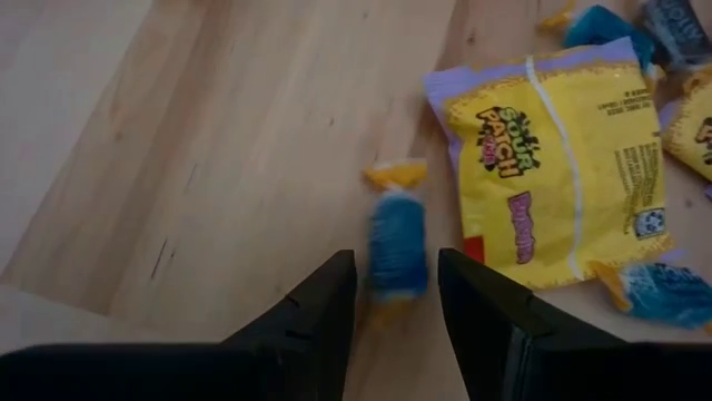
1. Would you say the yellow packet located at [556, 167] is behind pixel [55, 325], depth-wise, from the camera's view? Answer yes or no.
yes
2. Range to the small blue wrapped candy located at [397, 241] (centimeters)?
Looks like 10.6 centimeters.
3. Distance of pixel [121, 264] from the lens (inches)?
Around 3.8 inches.
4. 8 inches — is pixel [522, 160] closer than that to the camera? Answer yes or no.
yes
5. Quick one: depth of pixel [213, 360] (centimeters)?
Maybe 3.5 centimeters.
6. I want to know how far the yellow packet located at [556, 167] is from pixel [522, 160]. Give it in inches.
Straight line: 0.5 inches.
